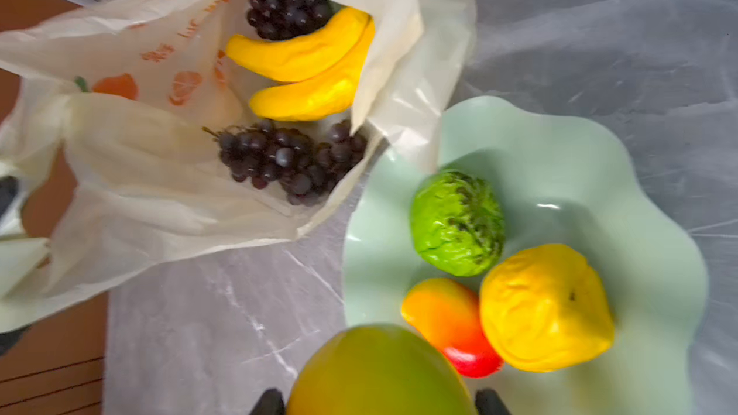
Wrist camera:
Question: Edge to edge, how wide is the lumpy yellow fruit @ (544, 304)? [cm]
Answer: 7.6 centimeters

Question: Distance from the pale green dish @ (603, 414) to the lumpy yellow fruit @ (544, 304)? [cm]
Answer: 7.2 centimeters

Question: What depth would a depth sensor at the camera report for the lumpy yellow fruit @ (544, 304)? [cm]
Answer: 22.1 centimeters

